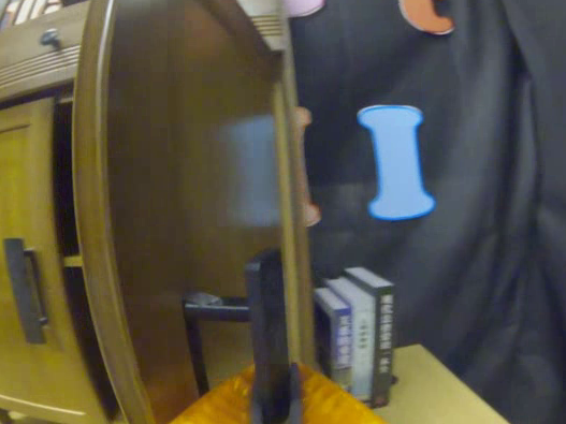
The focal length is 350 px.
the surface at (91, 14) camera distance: 0.081 m.
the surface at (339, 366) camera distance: 0.446 m.
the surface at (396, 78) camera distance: 0.777 m.
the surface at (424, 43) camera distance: 0.781 m.
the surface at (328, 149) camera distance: 0.777 m.
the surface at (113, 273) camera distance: 0.093 m.
